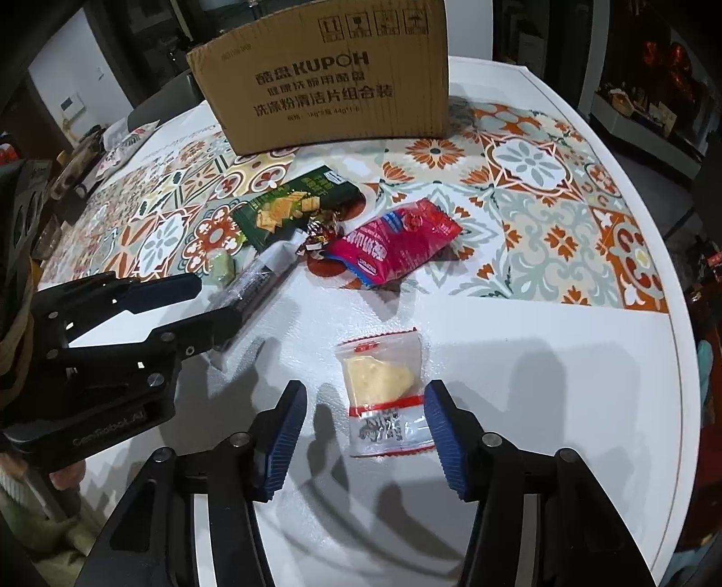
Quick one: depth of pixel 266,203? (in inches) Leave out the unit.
7.1
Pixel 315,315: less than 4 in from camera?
no
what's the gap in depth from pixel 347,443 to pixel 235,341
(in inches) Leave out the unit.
1.4
